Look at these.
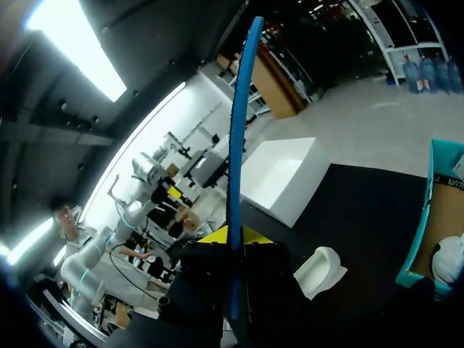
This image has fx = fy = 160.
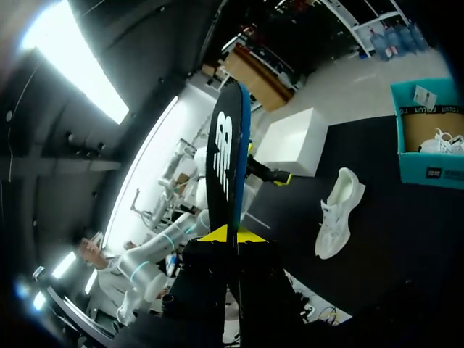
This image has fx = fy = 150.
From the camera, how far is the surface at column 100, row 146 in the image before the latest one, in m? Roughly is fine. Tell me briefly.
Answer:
Roughly 3.7 m.
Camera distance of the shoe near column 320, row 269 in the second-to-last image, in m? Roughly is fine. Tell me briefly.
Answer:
I'd estimate 0.3 m.
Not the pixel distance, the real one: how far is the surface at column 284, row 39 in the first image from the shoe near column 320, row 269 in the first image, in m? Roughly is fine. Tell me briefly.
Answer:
~3.6 m
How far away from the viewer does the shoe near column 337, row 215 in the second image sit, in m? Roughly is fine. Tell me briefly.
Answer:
Somewhere near 0.3 m.
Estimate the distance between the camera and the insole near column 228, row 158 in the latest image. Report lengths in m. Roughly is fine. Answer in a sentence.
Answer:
The insole near column 228, row 158 in the latest image sits about 0.1 m away.
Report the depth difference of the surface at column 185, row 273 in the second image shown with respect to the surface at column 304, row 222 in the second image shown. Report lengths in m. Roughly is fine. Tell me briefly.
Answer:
Looks like -0.5 m.
